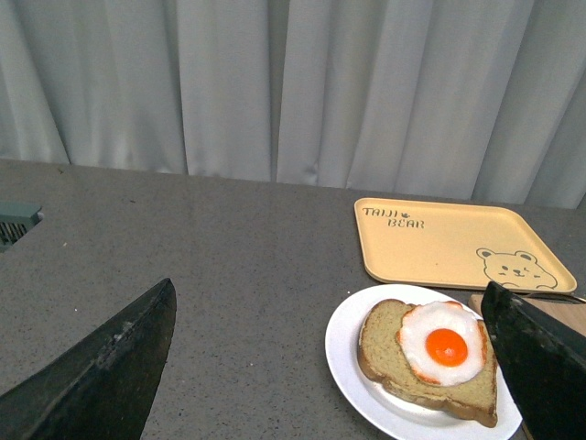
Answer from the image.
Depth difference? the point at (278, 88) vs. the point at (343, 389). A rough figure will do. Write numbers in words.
Thirty-two centimetres.
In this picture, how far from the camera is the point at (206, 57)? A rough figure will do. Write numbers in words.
Sixty-three centimetres.
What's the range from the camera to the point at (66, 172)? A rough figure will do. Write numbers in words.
Seventy-five centimetres.
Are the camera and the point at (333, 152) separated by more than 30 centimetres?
Yes.
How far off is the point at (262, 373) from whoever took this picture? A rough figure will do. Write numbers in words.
Thirty-nine centimetres.
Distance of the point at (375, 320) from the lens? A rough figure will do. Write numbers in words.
Thirty-nine centimetres.
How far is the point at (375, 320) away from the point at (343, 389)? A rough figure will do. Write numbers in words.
Eight centimetres.
